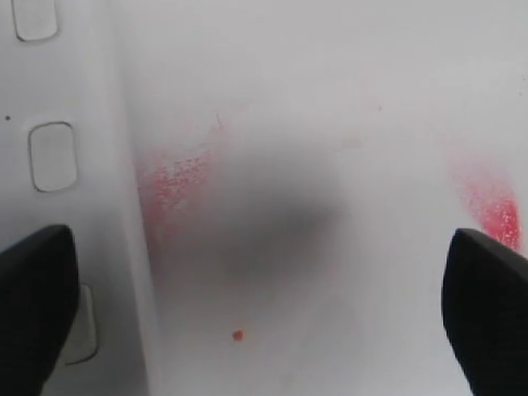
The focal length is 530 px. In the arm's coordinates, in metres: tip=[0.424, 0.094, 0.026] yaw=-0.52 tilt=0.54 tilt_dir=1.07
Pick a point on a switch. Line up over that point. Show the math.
Switch: pixel (51, 140)
Going straight down, the gripper lands at: (258, 280)
Offset right in the image ~ -0.055 m
Offset up in the image ~ 0.036 m
Image right, in the arm's axes = (cos(yaw), sin(yaw)) = (cos(-0.52), sin(-0.52)) = (0.868, -0.497)
Image up, in the arm's axes = (-sin(yaw), cos(yaw)) = (0.497, 0.868)
Move = offset right * image right + offset up * image up = -0.055 * (0.868, -0.497) + 0.036 * (0.497, 0.868) = (-0.030, 0.059) m
Target = tip + move = (0.424, 0.094) + (-0.030, 0.059) = (0.394, 0.153) m
Distance to move = sqrt((-0.030)**2 + 0.059**2) = 0.066 m
Lined up before moving (within 0.02 m)? 0.066 >= 0.02, so no
